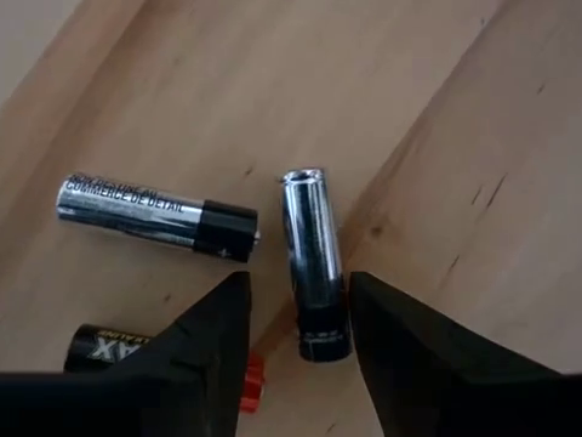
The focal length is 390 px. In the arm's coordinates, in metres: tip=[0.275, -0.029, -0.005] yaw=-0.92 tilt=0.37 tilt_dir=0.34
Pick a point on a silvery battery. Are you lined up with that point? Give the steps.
Silvery battery: at (312, 262)
Going straight down, the gripper lands at: (295, 290)
Offset right in the picture: about 0.002 m
Offset up in the picture: about 0.009 m
Picture right, in the arm's axes = (cos(yaw), sin(yaw)) = (cos(-0.92), sin(-0.92)) = (0.606, -0.796)
Picture up, in the arm's axes = (-sin(yaw), cos(yaw)) = (0.796, 0.606)
Move = offset right * picture right + offset up * picture up = 0.002 * (0.606, -0.796) + 0.009 * (0.796, 0.606) = (0.008, 0.004) m
Goal = tip + move = (0.275, -0.029) + (0.008, 0.004) = (0.283, -0.025) m
Distance to move = sqrt(0.008^2 + 0.004^2) = 0.009 m
Lined up (within 0.02 m)? 0.009 < 0.02, so yes
